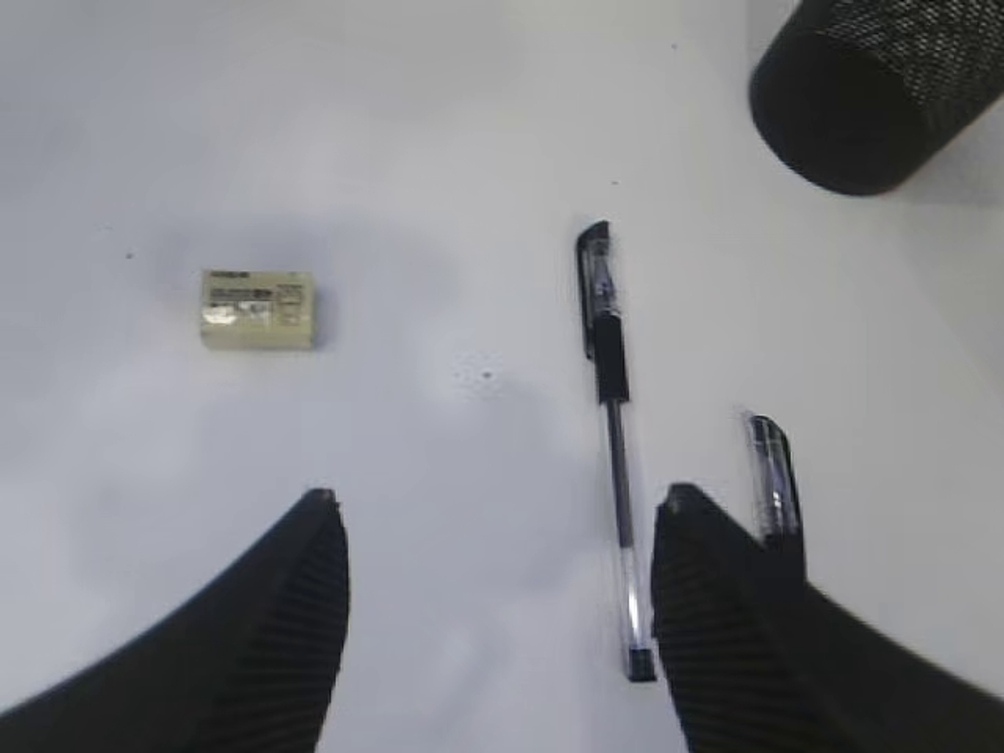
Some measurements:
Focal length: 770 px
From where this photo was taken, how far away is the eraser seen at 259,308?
23.2 cm
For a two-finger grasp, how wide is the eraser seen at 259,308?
2.4 cm
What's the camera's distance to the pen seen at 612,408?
25.3 cm
